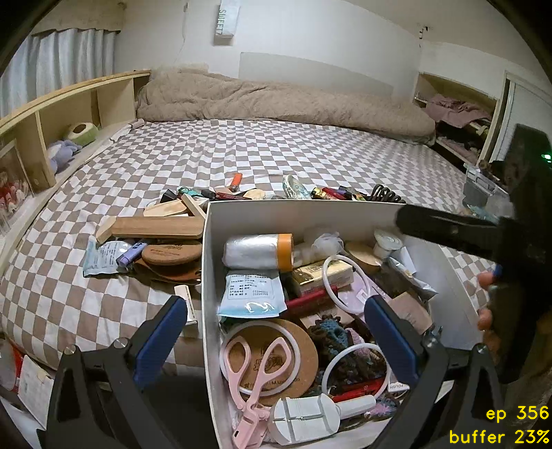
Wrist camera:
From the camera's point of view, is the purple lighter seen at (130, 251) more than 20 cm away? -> yes
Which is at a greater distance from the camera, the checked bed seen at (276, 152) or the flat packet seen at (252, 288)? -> the checked bed
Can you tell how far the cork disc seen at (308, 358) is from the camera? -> 19.0 cm
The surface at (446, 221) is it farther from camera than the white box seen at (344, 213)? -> no
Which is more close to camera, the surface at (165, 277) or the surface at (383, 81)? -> the surface at (165, 277)
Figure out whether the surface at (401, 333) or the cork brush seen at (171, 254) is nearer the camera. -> the surface at (401, 333)
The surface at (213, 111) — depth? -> 91.9 cm
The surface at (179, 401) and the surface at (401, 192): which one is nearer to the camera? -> the surface at (179, 401)
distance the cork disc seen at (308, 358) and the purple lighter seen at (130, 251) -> 28.5 cm
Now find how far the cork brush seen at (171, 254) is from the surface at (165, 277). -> 3.3 cm
